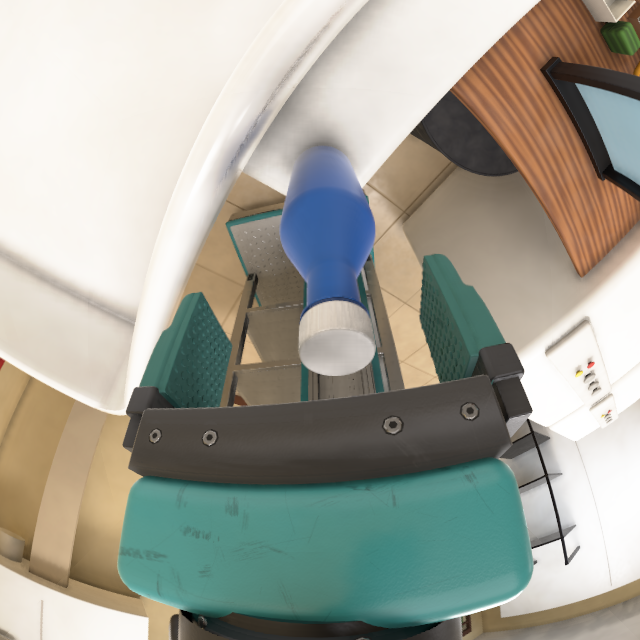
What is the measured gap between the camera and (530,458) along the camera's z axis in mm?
2216

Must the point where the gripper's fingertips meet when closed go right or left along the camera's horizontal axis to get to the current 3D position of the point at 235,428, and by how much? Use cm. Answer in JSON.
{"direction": "left", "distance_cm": 1.8}

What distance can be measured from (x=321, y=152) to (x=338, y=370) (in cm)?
21.5

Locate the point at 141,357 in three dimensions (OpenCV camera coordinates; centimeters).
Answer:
(-16.3, 3.4, 23.5)

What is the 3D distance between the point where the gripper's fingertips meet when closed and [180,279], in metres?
0.149

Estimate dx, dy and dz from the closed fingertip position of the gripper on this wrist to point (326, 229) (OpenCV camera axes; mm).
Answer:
(6, -43, 25)

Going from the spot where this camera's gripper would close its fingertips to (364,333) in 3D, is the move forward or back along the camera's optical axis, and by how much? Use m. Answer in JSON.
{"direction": "back", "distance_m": 0.018}

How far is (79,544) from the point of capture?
2.925ft

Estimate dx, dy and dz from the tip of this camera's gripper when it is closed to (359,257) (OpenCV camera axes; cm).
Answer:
(2.4, -2.8, 3.0)

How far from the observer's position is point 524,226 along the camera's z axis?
2.138 ft

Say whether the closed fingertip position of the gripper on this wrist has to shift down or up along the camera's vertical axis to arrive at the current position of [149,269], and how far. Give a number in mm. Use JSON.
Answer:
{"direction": "up", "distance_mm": 28}

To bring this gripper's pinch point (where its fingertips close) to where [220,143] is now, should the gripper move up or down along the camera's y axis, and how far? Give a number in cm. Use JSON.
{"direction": "up", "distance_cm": 7.8}

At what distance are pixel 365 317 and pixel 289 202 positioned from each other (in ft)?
0.345

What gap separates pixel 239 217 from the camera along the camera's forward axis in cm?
107.6

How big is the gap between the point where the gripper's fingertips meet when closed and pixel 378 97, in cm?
25.0

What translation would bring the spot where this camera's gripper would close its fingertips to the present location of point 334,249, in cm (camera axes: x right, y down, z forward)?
(1.0, -3.0, 2.0)

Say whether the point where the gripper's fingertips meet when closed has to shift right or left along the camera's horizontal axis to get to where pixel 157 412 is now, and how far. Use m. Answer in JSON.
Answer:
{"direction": "left", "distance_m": 0.044}

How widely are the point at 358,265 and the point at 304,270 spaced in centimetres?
3.0

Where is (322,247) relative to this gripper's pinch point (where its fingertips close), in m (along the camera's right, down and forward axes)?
(0.003, -0.032, 0.021)

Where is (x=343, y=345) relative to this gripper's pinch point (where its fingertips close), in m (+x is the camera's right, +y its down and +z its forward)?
(0.011, 0.017, -0.015)
